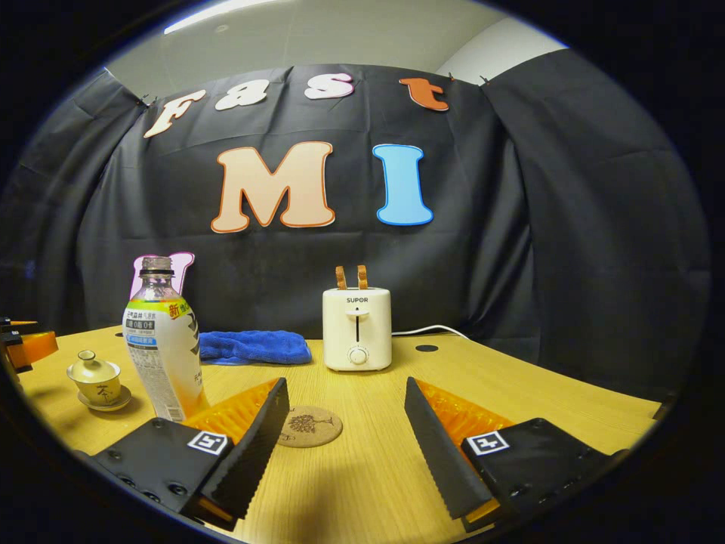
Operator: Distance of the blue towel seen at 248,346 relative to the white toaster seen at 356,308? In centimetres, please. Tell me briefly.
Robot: roughly 29.0 cm
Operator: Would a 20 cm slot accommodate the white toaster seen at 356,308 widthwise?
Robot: Yep
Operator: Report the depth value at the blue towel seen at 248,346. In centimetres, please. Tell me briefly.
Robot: Approximately 51.5 cm.
